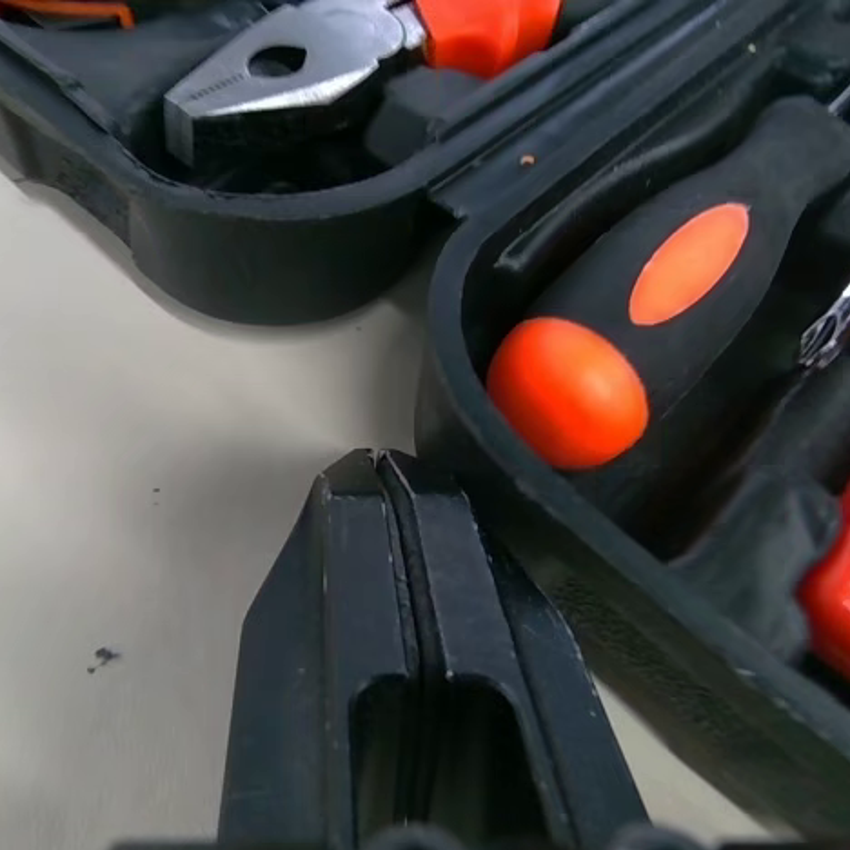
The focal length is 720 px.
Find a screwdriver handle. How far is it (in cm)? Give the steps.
Location: (660, 295)
Opposite edges: (624, 220), (736, 332)
Size in pixels = sqrt((736 - 624)^2 + (332 - 220)^2) = 158 px
Physical size: about 2.2 cm
Depth = focal length * physical size / size in pixels = 720 * 2.2 / 158 = 10.0 cm
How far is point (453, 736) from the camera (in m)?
0.061
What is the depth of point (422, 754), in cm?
6.2
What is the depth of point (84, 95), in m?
0.105
